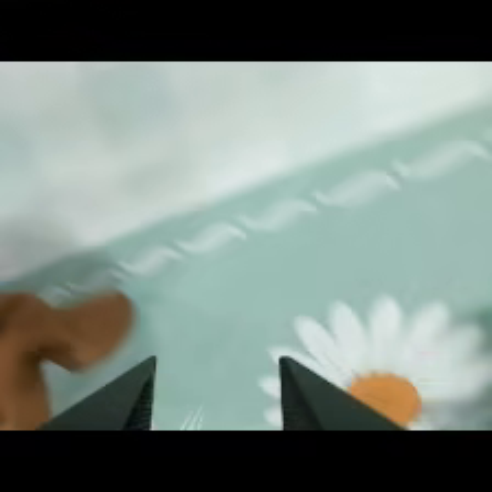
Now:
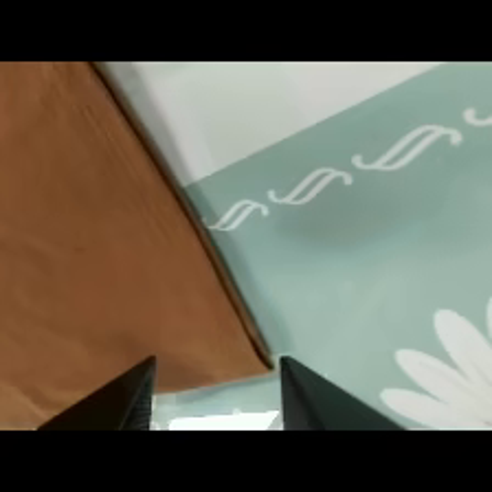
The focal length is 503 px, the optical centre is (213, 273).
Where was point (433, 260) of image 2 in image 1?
[306, 274]
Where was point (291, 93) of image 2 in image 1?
[204, 158]
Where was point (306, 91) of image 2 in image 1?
[215, 157]
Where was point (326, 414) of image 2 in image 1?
on the gripper
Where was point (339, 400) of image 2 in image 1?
on the gripper
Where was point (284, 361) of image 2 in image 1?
on the gripper
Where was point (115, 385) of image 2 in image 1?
on the gripper
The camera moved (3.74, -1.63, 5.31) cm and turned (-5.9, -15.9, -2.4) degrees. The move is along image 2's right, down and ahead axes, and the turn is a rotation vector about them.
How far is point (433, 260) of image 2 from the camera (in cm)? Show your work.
Same point in image 1: (306, 274)
Lens distortion: small
Corrected for the turn = (306, 274) rotated by (5.9, 15.9, 2.4) degrees = (464, 227)
Shift in y = 227 - 260 = -33 px
Pixels from centre = 227 - 273 = -46 px
Depth = (focal length × move down - pixels from centre × move ahead) / shift = (503 × (-1.63) - (-46) × 5.31) / (-33) = (-819.89 - (-244.26)) / (-33) = -575.63 / (-33) = 17.4 cm
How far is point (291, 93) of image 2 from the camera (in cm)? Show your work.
Same point in image 1: (204, 158)
Lens distortion: small
Corrected for the turn = (204, 158) rotated by (5.9, 15.9, 2.4) degrees = (355, 99)
Shift in x = 355 - 291 = 64 px
Pixels from centre = 355 - 213 = 142 px
Depth = (focal length × move right - pixels from centre × move ahead) / shift = (503 × 3.74 - 142 × 5.31) / 64 = (1881.22 - 754.02) / 64 = 1127.2 / 64 = 17.6 cm
